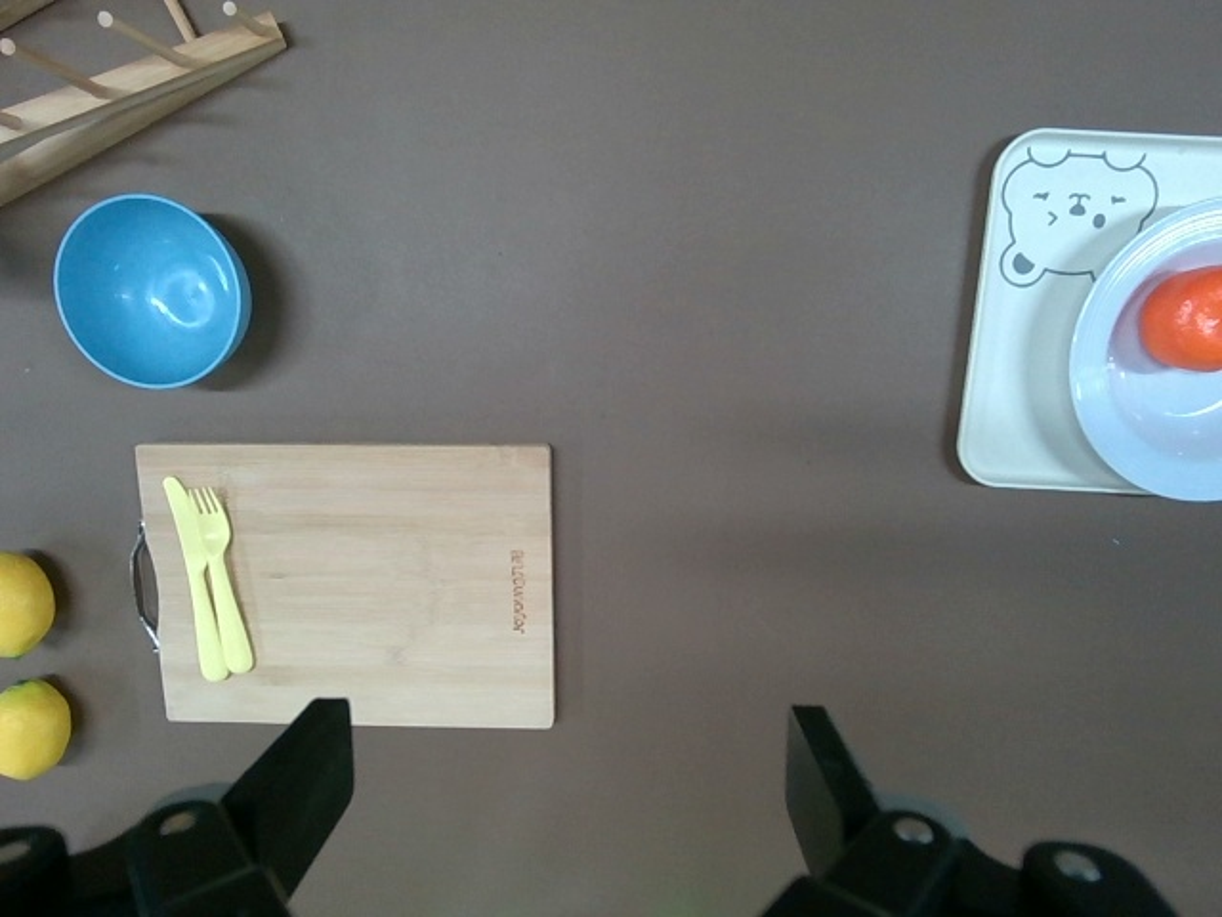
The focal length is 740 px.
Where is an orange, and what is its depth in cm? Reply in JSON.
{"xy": [1180, 314], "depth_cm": 51.8}
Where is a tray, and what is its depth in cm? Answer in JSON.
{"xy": [1075, 191], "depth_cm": 54.5}
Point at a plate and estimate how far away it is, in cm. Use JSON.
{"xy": [1148, 415], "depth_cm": 57.3}
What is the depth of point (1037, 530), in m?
0.593
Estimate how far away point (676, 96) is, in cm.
54.3
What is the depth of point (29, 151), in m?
0.525
